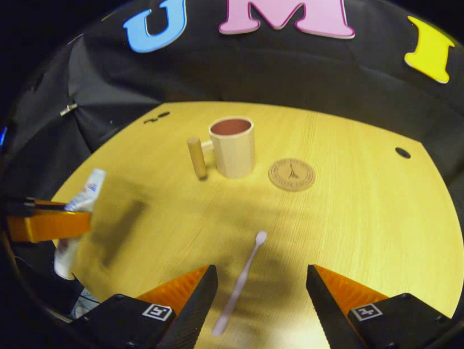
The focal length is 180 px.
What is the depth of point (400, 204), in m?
0.27
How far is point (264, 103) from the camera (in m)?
0.55
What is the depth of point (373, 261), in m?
0.21
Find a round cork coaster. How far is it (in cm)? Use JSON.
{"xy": [291, 173], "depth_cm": 33.8}
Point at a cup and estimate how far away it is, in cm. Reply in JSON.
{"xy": [231, 142], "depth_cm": 27.4}
